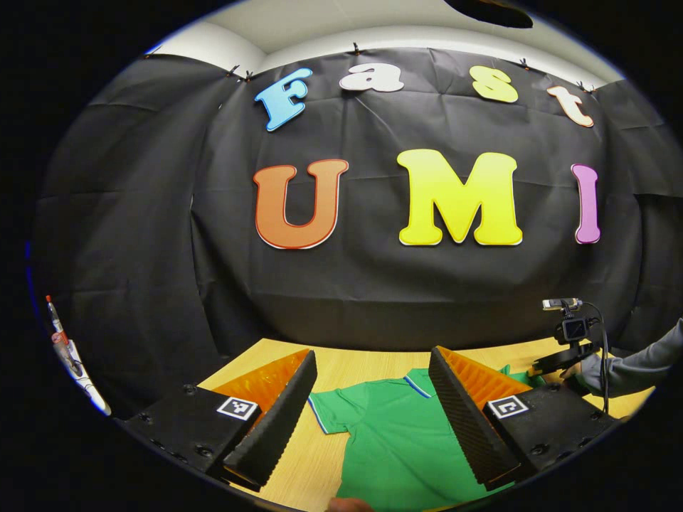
Operator: What is the Euclidean distance between the surface at x=203, y=289 and the surface at x=414, y=250?
Robot: about 69.7 cm
Operator: What's the difference between how far the surface at x=203, y=289 is and how far the surface at x=393, y=179 is from the camera?
Robot: about 9.7 cm
Operator: Which is further into the scene, the surface at x=414, y=250 or the surface at x=245, y=269?
Robot: the surface at x=245, y=269
Operator: What distance is the surface at x=352, y=385 from the camera at?
Robot: about 42.5 cm
